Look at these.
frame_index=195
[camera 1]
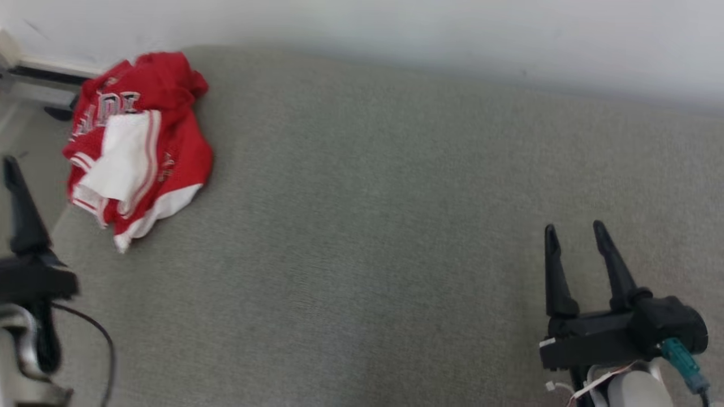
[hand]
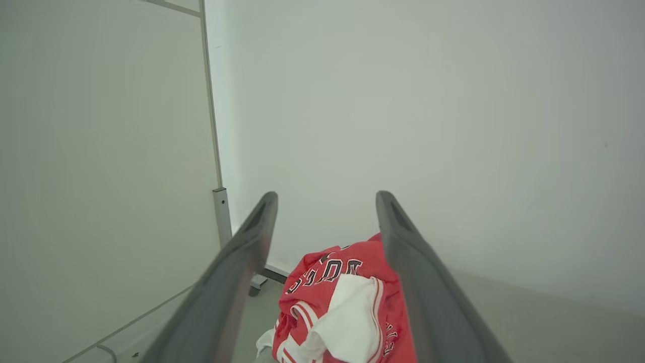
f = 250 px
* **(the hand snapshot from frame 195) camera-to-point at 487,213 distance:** 54.1 centimeters.
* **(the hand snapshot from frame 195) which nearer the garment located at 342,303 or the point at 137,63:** The garment located at 342,303.
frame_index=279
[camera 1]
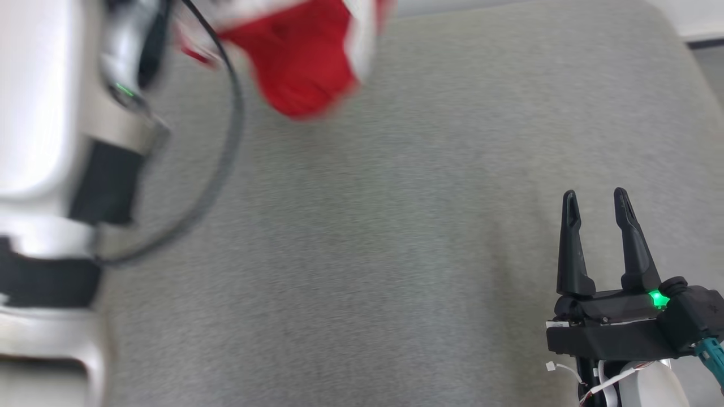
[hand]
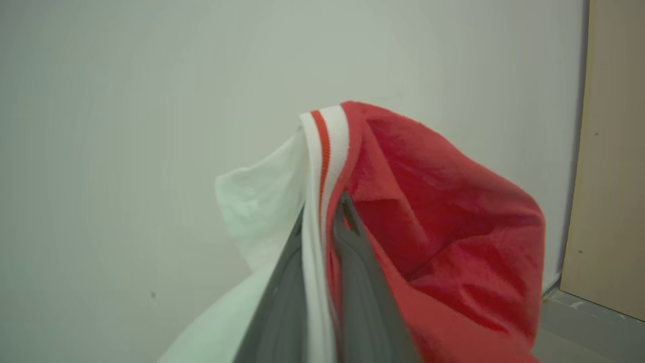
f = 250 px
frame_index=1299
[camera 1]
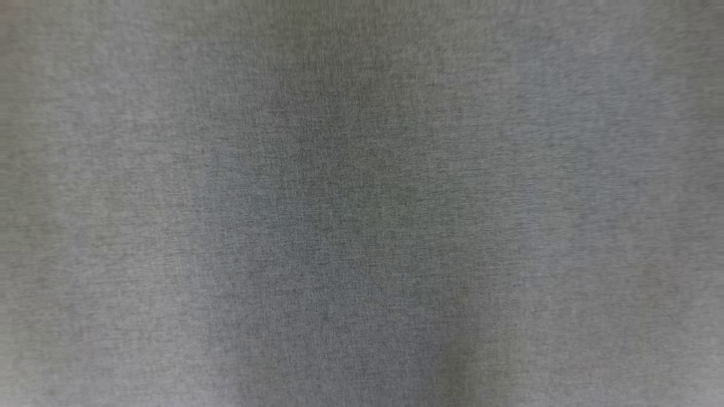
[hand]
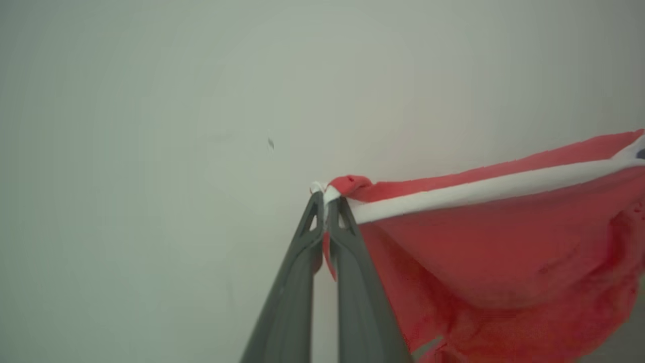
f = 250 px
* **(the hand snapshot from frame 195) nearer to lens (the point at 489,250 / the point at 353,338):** The point at 353,338.
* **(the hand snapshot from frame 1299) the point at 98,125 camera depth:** 17.6 centimeters.
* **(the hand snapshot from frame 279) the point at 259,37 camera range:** 34.4 centimeters.
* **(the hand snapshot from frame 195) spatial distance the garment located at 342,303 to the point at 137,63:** 75.2 centimeters.
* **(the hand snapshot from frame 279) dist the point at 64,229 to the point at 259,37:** 35.0 centimeters.
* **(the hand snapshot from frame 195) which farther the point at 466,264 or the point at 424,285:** The point at 466,264.
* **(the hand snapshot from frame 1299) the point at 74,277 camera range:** 19.1 centimeters.
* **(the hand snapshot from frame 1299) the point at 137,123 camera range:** 18.4 centimeters.
